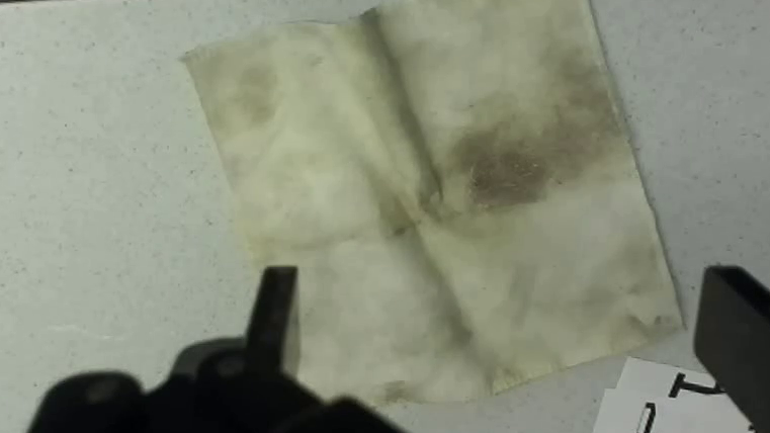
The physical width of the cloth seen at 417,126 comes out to 26.5 centimetres.
